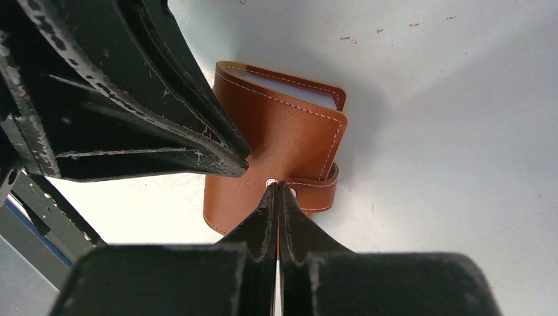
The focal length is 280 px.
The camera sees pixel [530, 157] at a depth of 14.1 cm.
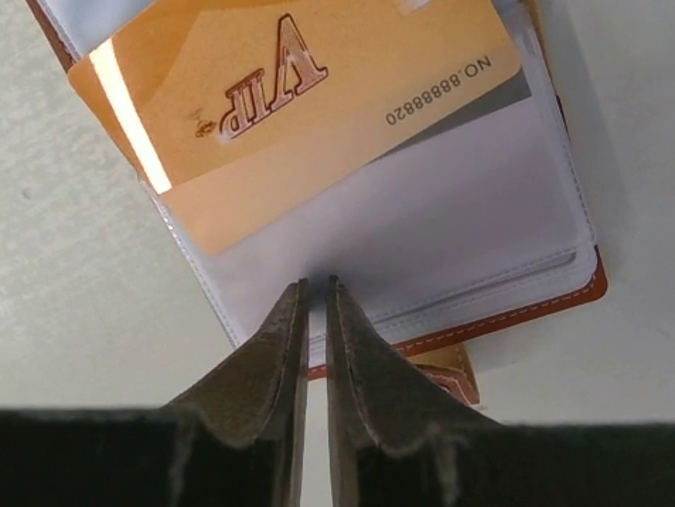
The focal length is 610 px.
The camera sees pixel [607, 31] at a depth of 13.9 cm.
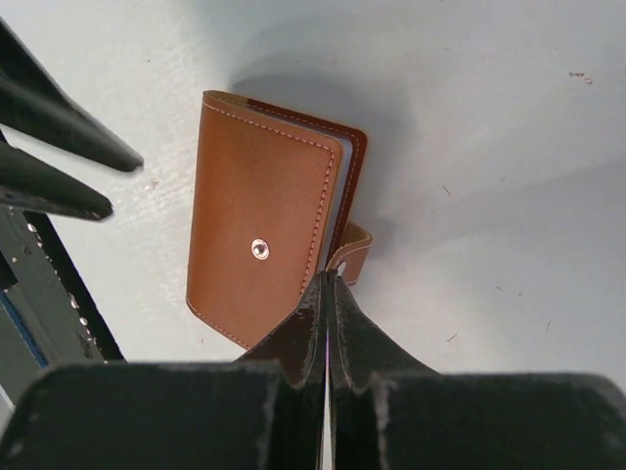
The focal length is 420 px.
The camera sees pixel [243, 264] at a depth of 18.6 cm.
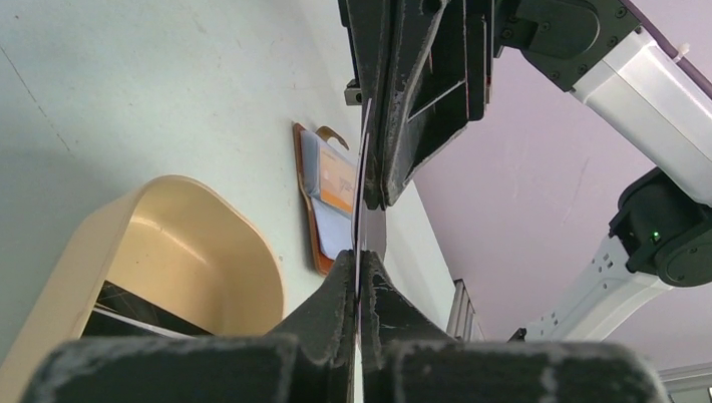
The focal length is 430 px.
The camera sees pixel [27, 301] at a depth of 16.4 cm.
